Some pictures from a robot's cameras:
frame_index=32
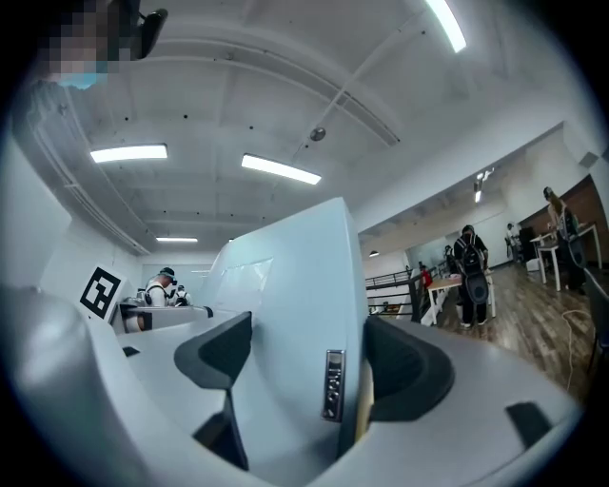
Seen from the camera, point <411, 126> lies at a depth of 1.89 m.
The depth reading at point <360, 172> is 3.09 m.
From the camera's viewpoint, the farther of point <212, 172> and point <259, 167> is point <212, 172>.
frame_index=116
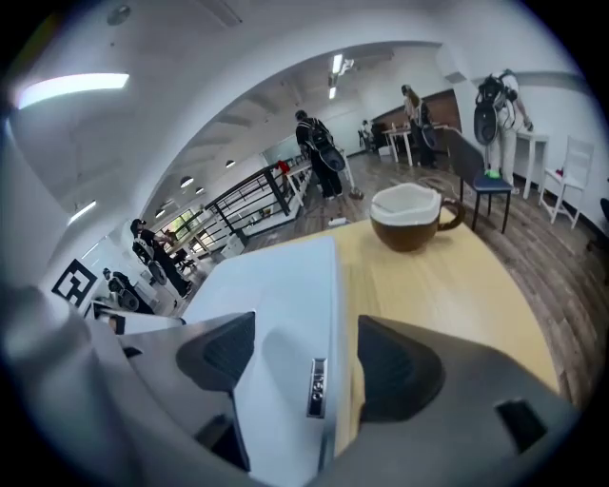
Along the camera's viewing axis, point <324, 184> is 2.60 m out.
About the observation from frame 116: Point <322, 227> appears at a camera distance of 1.98 m.
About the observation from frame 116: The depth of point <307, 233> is 2.01 m.
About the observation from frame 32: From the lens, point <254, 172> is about 3.01 m away.
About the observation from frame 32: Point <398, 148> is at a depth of 2.27 m.
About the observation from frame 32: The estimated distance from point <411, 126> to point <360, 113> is 1.13 m.
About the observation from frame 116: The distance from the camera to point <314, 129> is 1.98 m.
